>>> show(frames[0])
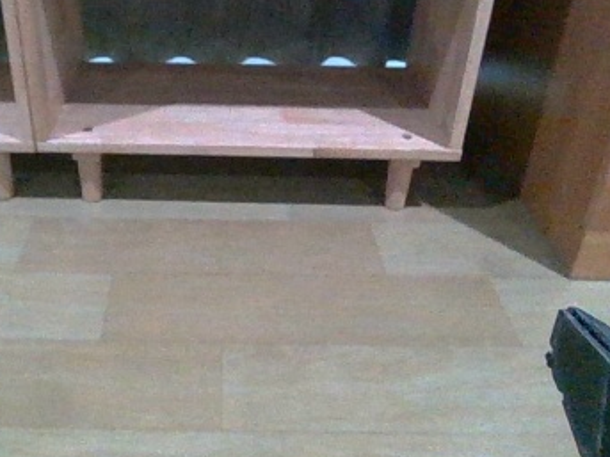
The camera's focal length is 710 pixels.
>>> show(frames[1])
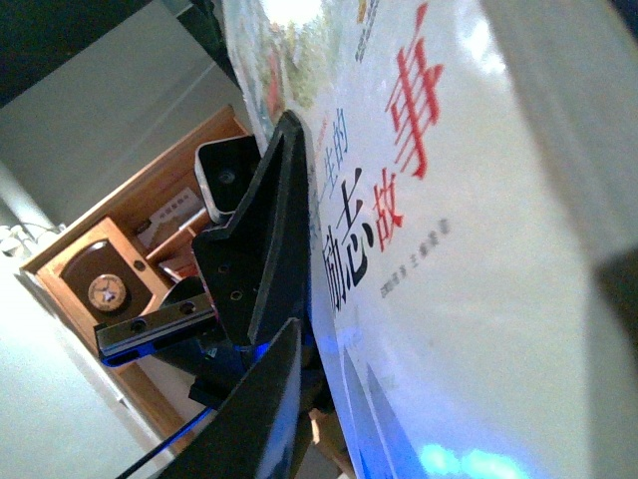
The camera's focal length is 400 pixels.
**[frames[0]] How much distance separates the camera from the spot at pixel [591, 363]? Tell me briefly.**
Maybe 3.9 inches.

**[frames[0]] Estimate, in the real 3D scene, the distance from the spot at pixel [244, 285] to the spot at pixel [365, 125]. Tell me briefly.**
Looks like 12.2 inches.

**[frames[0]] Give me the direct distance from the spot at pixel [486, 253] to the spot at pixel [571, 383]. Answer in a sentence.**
My estimate is 37.2 inches.

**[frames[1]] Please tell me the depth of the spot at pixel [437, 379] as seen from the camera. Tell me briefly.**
Around 2.8 inches.

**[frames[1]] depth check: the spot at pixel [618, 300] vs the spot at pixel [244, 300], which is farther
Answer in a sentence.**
The spot at pixel [244, 300] is deeper.

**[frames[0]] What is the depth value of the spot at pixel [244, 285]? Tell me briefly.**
About 36.5 inches.

